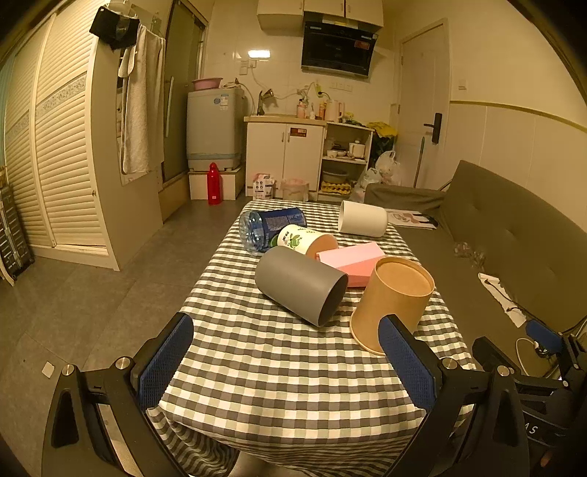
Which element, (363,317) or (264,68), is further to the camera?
(264,68)

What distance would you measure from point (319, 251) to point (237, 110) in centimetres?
193.6

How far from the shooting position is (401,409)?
0.16 meters

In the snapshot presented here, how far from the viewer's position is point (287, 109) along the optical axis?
2.03 m

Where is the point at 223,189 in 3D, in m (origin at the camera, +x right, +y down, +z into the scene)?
(-0.568, -0.575, 2.005)

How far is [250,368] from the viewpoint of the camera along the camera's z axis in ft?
0.67

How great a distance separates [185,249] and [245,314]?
1.16 m

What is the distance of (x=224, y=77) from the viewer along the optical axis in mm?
1823

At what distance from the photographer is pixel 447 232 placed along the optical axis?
1045mm

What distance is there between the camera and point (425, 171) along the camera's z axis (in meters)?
1.49

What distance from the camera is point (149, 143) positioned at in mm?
1114

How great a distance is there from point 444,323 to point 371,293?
15.7cm

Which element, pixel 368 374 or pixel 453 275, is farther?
pixel 453 275

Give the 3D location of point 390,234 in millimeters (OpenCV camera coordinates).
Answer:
(252, -40, 496)

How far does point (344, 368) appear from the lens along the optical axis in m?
0.21

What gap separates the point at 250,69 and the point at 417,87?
66.01 inches

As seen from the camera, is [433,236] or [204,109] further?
[204,109]
